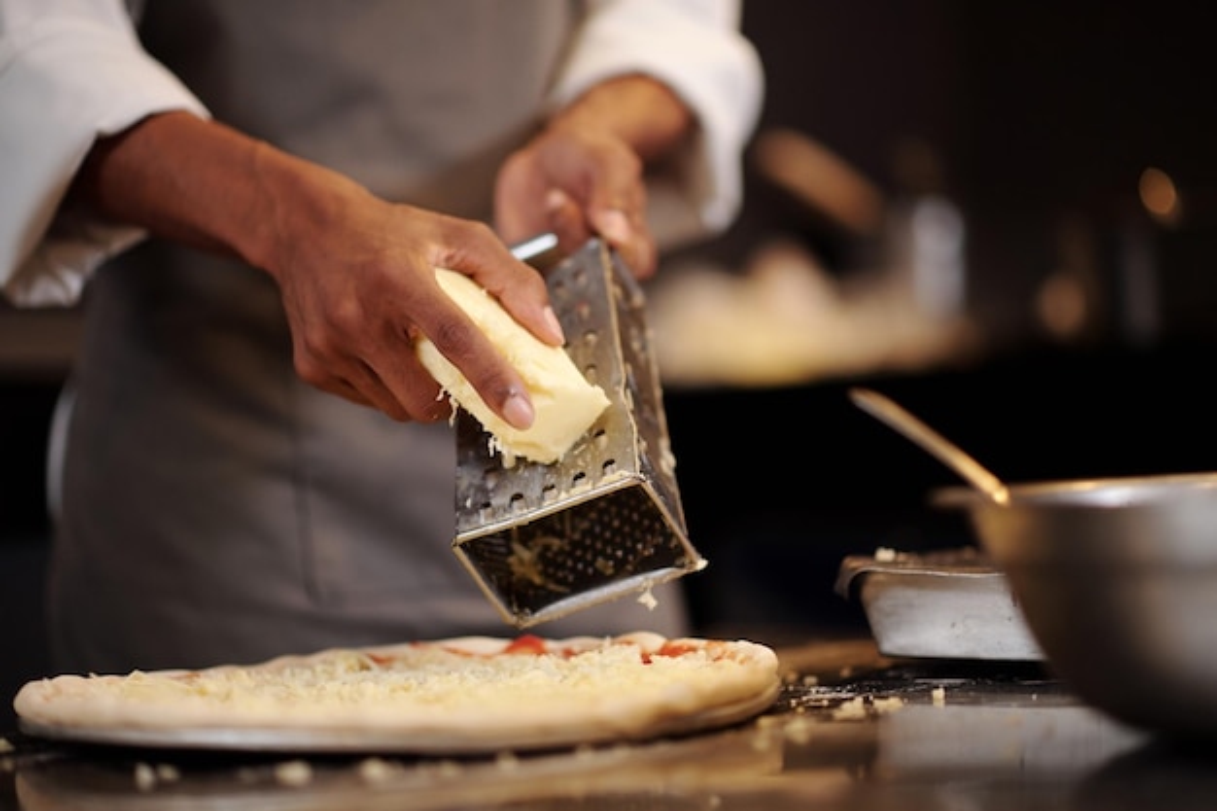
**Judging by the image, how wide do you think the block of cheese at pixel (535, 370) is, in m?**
0.056 meters

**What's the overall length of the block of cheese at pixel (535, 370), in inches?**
4.4 inches

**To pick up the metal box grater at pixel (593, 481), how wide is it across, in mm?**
120 millimeters

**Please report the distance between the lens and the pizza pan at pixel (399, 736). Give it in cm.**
114.4 centimeters

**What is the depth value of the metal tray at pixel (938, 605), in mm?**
1342 millimeters

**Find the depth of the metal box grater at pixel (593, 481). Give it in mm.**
1294 millimeters

